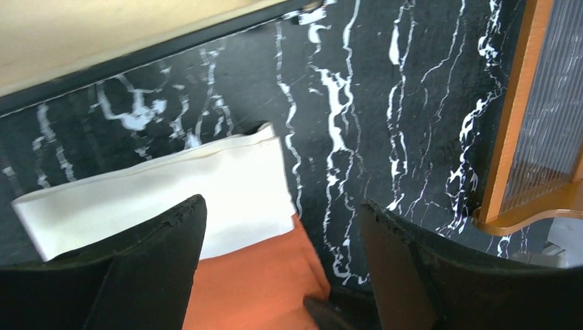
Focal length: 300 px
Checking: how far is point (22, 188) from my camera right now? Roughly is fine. 15 cm
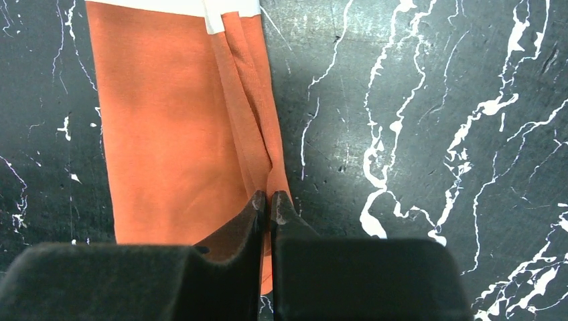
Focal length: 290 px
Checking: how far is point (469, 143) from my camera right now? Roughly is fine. 18 cm
